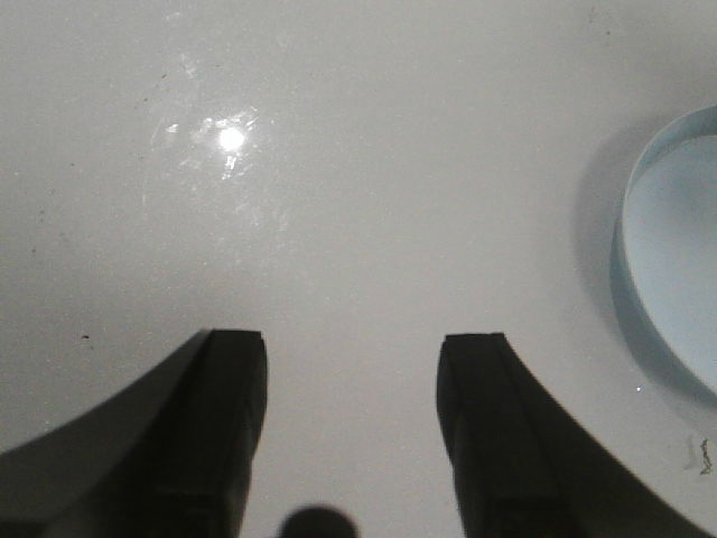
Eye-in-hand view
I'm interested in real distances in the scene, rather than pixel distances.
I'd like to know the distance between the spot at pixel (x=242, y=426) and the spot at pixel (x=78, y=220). Around 23.6 cm.
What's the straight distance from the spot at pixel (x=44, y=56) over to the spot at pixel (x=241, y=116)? Around 11.6 cm.
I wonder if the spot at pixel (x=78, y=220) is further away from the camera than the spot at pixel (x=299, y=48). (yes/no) No.
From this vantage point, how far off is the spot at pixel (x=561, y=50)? Around 35.1 cm.
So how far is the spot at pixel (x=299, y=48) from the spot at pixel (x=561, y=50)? Around 16.6 cm.
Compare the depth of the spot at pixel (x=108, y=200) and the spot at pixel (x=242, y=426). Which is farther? The spot at pixel (x=108, y=200).
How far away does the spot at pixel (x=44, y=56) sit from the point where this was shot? Around 31.4 cm.
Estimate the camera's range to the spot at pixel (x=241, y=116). Around 31.4 cm.
